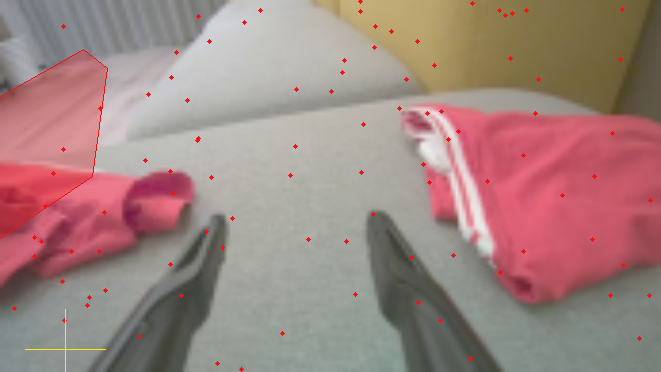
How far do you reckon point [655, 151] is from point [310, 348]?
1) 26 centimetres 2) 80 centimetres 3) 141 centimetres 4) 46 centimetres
1

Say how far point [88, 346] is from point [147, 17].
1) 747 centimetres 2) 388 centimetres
2

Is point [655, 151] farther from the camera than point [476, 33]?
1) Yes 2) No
2

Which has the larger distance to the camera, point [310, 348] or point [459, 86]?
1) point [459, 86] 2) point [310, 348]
1

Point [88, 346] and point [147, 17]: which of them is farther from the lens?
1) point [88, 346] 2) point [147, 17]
2

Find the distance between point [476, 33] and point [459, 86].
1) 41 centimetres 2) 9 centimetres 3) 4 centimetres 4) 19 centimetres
2

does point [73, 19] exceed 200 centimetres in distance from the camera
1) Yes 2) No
1

